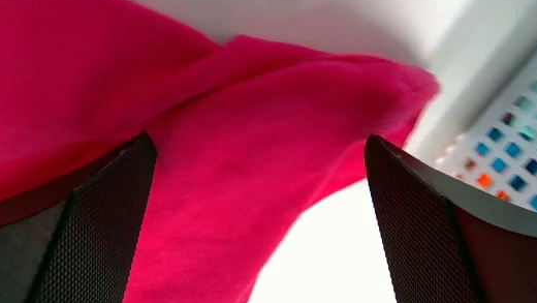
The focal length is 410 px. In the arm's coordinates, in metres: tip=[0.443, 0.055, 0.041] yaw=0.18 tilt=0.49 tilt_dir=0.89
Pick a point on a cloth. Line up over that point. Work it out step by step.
Cloth: at (53, 68)
Spot straight below the gripper: (250, 129)
Offset right in the image ≈ -0.062 m
Offset up in the image ≈ 0.033 m
Image right, in the arm's axes = (cos(yaw), sin(yaw)) = (cos(0.18), sin(0.18)) = (0.984, 0.179)
Image up, in the arm's axes = (-sin(yaw), cos(yaw)) = (-0.179, 0.984)
Move = offset right · image right + offset up · image up = -0.062 · (0.984, 0.179) + 0.033 · (-0.179, 0.984) = (-0.067, 0.021) m
Goal = tip + move = (0.443, 0.055) + (-0.067, 0.021) = (0.376, 0.076) m
Distance to move = √((-0.067)² + 0.021²) = 0.070 m
Lined up before the move (within 0.02 m)? 0.070 ≥ 0.02, so no
